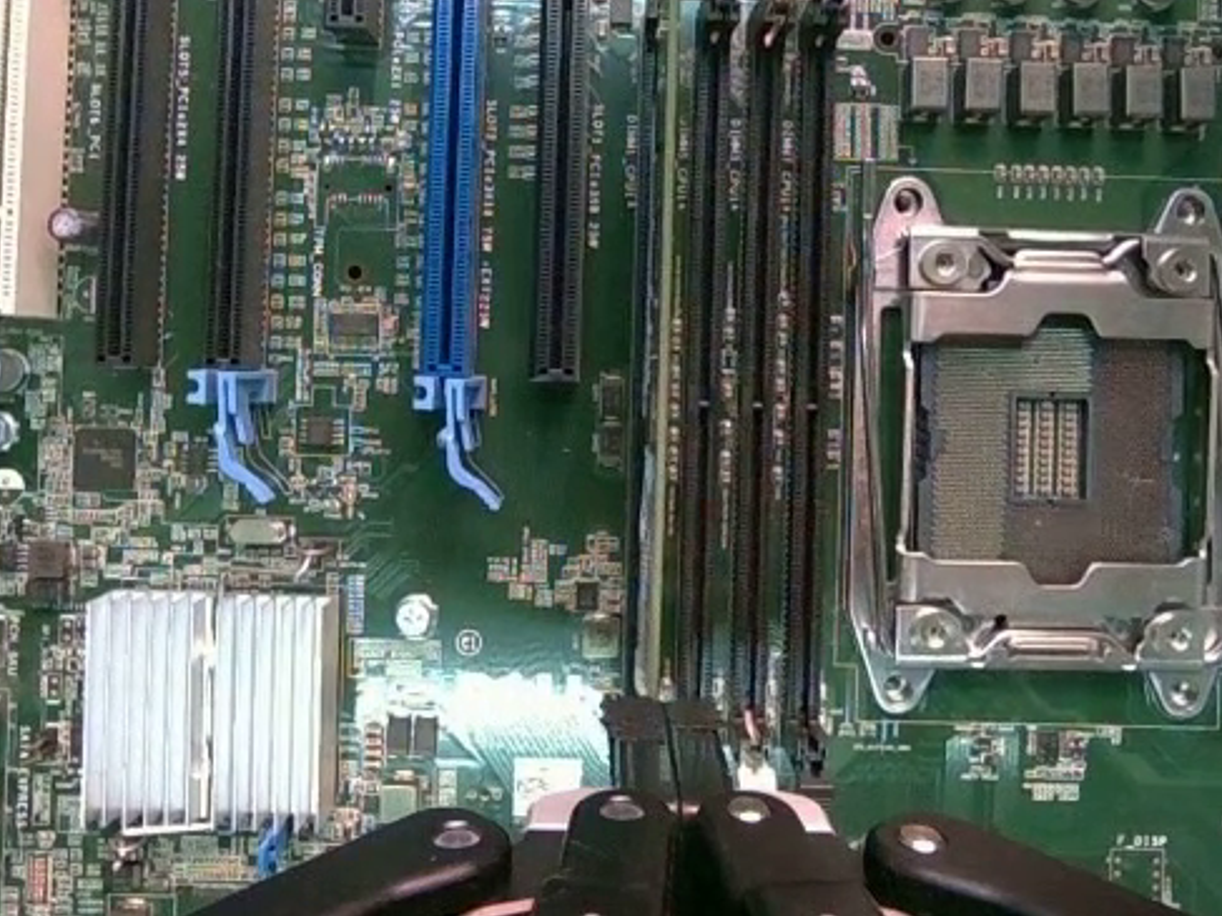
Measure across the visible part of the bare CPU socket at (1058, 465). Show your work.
Physical size ≈ 8.4 cm
Opposite edges: (1055, 669), (1063, 232)
Size in pixels = √((1063 − 1055)² + (669 − 232)²) = 437 px
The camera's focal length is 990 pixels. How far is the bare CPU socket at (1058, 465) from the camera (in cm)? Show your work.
Distance from the camera = focal length × physical size ÷ size in pixels = 990 × 8.4 ÷ 437 = 19.0 cm
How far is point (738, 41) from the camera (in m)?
0.19
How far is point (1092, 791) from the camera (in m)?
0.19
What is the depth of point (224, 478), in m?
0.19
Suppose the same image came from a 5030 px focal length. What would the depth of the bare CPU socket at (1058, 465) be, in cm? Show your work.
Distance from the camera = focal length × physical size ÷ size in pixels = 5030 × 8.4 ÷ 437 = 96.7 cm
